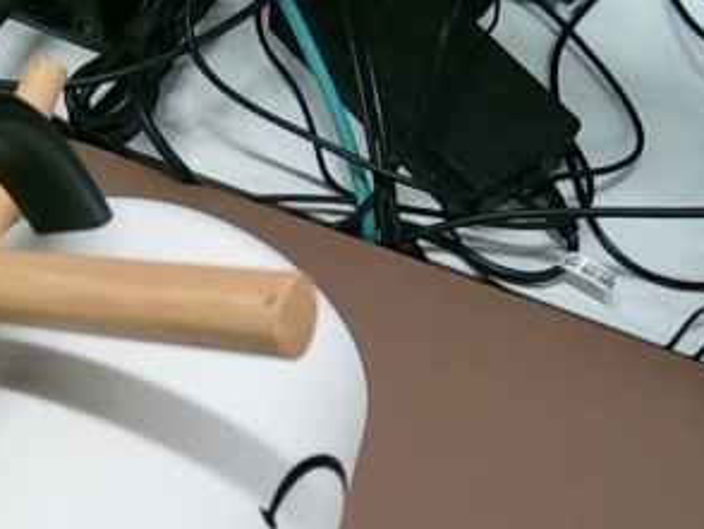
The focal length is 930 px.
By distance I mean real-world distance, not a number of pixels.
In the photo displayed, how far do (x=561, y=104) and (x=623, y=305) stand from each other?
0.389 ft

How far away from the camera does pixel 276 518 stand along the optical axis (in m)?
0.137

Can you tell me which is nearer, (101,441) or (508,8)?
(101,441)

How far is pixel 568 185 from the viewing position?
56.1cm

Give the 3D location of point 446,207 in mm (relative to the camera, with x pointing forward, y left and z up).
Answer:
(528, -51, 30)

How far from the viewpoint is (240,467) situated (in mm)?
135

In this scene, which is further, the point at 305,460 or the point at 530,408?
the point at 530,408

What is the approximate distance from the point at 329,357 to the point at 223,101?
410mm

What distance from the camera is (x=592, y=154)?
0.580 metres

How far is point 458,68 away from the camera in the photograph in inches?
21.37

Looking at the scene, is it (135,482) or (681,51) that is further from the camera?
(681,51)

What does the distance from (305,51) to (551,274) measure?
0.590ft

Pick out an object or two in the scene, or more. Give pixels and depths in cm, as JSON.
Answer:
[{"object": "stick", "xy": [104, 293], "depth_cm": 10.2}]

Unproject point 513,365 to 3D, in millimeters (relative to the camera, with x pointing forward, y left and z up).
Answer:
(490, -83, -53)

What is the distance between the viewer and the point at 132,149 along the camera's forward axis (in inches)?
20.57

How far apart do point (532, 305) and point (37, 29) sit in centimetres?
32.7

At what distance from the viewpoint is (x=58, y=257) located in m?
0.107

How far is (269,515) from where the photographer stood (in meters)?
0.136
